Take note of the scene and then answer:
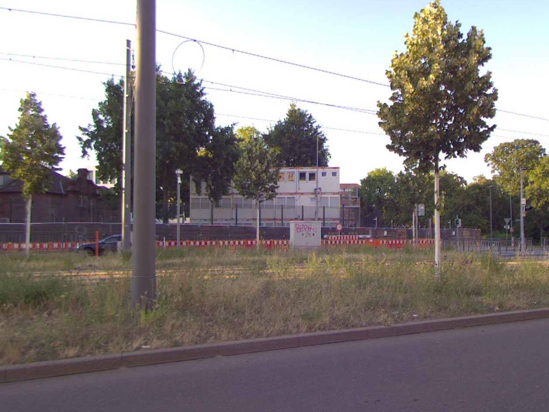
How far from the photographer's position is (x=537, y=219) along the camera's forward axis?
65.1 m

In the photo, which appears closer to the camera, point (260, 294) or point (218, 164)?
point (260, 294)

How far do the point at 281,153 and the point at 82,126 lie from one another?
26751 millimetres

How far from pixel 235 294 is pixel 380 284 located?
3156 mm

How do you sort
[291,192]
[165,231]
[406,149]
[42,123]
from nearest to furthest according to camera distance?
[406,149] < [42,123] < [165,231] < [291,192]

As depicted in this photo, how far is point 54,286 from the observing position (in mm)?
7390

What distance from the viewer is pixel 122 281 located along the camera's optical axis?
328 inches

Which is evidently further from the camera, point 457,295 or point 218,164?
point 218,164

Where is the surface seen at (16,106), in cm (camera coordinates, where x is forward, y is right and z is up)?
(1902, -1066, 398)

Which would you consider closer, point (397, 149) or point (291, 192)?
point (397, 149)

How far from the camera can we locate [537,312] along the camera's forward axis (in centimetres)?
663

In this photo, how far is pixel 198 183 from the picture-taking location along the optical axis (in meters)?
40.7

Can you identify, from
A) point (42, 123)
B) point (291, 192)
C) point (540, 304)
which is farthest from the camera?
point (291, 192)

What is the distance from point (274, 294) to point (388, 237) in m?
31.8

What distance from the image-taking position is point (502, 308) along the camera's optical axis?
21.1 feet

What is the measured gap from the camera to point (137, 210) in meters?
6.86

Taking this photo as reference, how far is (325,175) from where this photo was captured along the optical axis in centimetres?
4825

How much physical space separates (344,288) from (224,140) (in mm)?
33702

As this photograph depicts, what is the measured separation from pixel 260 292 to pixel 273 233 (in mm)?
26408

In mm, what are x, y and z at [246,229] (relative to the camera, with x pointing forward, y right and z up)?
(38125, -2397, -2033)

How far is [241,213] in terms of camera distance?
1938 inches

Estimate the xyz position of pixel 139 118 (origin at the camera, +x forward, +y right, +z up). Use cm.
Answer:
(685, -205, 128)

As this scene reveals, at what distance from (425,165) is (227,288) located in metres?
4.92
